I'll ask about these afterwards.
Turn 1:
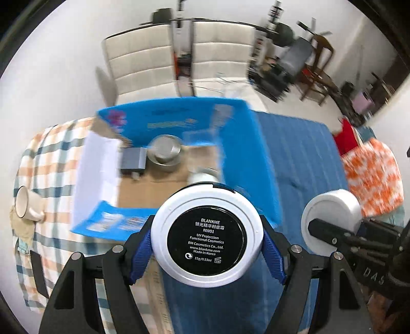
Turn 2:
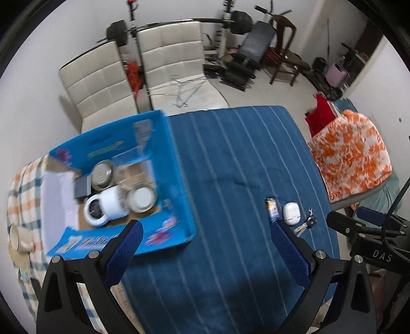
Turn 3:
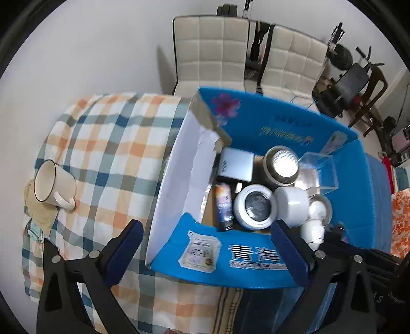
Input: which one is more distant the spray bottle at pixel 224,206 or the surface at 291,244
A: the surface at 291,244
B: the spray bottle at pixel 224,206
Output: B: the spray bottle at pixel 224,206
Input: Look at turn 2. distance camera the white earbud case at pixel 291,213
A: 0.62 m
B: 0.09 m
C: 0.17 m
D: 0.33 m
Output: D: 0.33 m
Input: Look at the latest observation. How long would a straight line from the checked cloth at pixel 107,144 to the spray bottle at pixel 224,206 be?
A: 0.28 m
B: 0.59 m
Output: A: 0.28 m
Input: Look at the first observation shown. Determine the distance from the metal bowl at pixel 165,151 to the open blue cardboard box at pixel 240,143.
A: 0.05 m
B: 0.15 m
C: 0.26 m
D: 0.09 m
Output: B: 0.15 m
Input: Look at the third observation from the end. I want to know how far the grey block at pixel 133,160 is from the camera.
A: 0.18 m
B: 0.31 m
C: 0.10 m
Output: B: 0.31 m
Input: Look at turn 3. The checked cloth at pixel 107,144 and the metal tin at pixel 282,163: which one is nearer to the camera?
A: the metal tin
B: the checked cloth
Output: A: the metal tin
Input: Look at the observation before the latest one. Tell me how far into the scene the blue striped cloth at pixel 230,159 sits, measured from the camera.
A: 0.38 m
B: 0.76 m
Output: A: 0.38 m
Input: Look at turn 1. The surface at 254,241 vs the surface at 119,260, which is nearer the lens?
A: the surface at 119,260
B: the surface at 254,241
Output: A: the surface at 119,260
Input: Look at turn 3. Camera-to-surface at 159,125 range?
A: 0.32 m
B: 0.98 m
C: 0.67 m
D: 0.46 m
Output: A: 0.32 m
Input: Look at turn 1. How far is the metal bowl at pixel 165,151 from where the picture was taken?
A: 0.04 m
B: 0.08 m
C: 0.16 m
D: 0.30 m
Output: D: 0.30 m
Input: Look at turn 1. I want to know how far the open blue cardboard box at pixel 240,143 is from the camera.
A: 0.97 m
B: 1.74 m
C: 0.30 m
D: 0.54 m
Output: C: 0.30 m
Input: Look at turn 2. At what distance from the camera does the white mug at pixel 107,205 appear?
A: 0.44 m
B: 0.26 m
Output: B: 0.26 m
